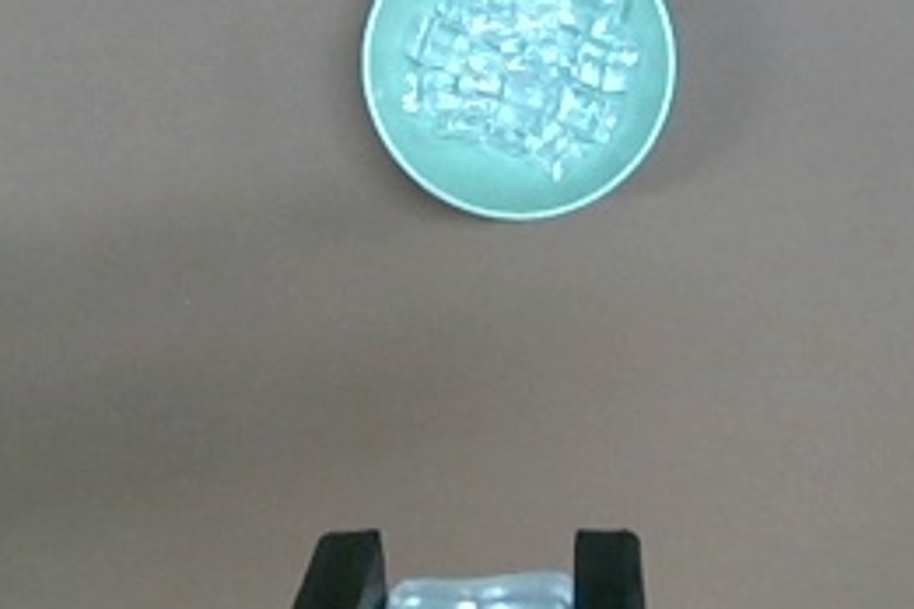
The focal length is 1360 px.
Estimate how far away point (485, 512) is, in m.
0.660
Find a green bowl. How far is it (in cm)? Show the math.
Pixel: (481, 180)
Opposite edges: (365, 64), (674, 64)
Size in the image = 674 - 365 = 309 px
Real size ~ 13.4 cm
Depth = focal length * real size / size in the image = 1360 * 13.4 / 309 = 59.0 cm
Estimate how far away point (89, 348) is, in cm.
64.6
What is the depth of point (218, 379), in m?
0.649
